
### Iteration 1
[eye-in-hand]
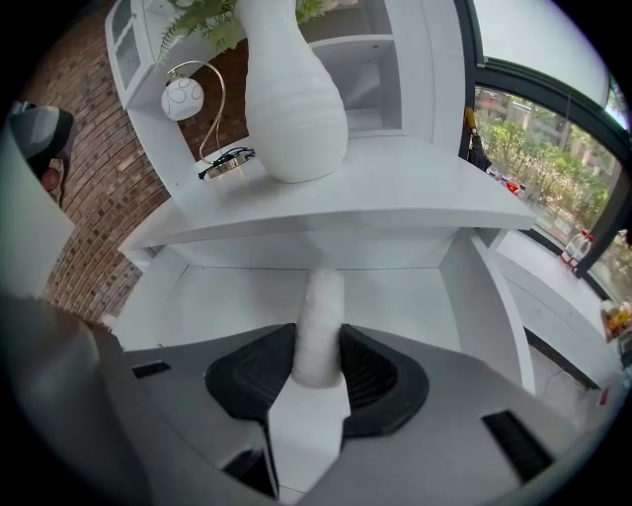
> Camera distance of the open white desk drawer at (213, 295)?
Approx. 9.4 inches
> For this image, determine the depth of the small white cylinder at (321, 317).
Approx. 3.9 inches
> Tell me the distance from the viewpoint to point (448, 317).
Approx. 5.6 inches
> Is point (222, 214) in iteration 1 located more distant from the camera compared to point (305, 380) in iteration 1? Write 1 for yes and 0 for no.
1

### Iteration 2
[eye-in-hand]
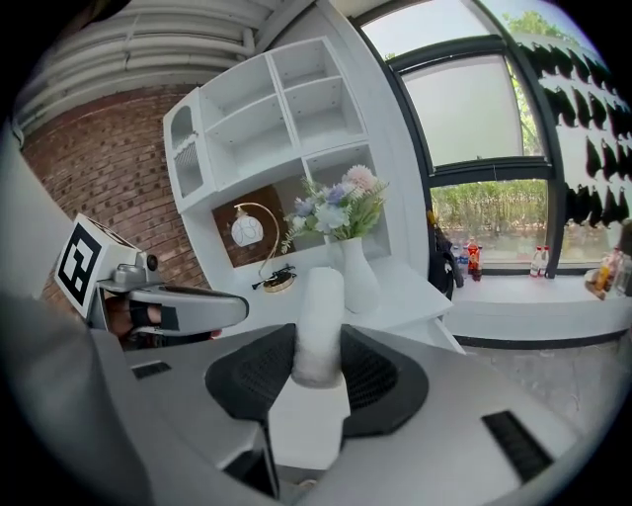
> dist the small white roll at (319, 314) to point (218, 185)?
Approx. 30.3 inches
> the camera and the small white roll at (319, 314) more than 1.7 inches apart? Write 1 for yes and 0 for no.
1
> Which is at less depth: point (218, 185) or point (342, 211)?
Point (342, 211)
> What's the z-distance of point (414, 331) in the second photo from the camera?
Approx. 14.1 inches
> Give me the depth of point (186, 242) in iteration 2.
Approx. 32.9 inches
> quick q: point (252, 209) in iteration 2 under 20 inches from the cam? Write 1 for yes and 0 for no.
0
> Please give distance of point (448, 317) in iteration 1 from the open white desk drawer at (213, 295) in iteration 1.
Approx. 14.6 inches
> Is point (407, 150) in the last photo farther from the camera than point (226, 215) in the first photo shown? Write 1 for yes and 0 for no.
1
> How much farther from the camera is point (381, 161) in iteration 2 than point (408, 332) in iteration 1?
14.8 inches
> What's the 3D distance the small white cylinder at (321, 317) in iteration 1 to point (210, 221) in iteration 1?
Approx. 5.6 inches
